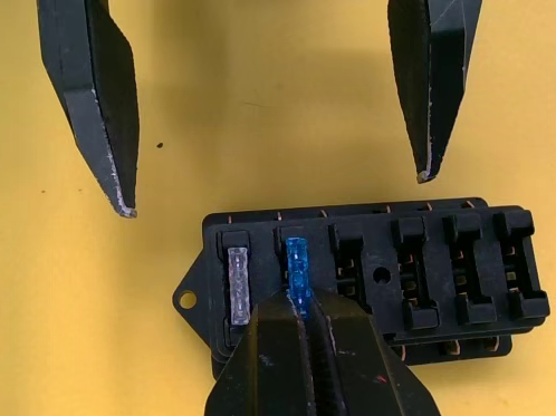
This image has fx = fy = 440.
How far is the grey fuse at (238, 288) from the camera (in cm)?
10.7
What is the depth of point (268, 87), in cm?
15.1
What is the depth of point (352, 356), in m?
0.069
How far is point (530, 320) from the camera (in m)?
0.118
